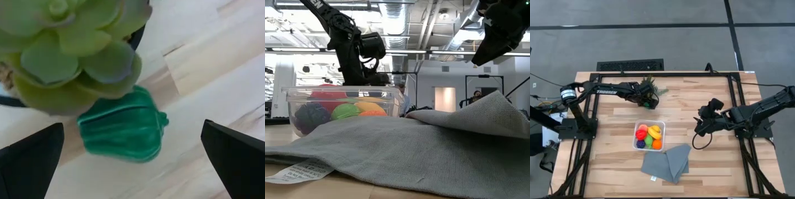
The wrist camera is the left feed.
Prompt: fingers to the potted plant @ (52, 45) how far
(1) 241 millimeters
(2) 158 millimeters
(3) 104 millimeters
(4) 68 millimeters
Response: (4)

